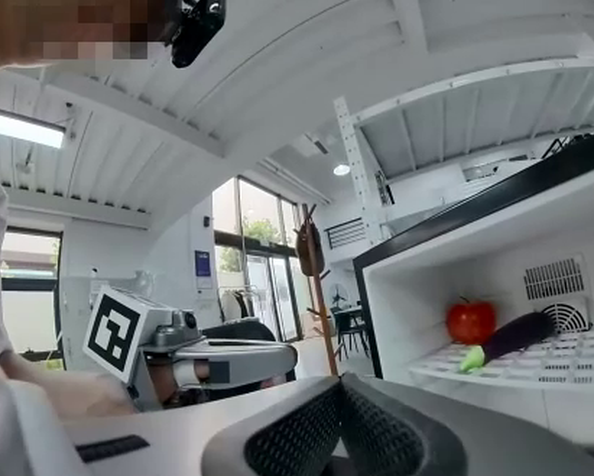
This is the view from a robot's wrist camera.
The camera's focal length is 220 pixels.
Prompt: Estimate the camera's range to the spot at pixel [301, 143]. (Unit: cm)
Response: Maybe 454.6 centimetres.

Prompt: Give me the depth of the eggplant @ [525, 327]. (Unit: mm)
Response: Maybe 166 millimetres.

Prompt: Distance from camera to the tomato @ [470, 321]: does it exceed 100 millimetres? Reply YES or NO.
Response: YES

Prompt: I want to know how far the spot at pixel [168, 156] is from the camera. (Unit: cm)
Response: It's about 217.7 centimetres away.

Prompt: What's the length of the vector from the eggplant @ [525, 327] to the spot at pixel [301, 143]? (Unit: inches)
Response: They're about 191.3 inches apart.

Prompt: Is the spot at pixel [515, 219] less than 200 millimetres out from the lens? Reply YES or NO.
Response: YES

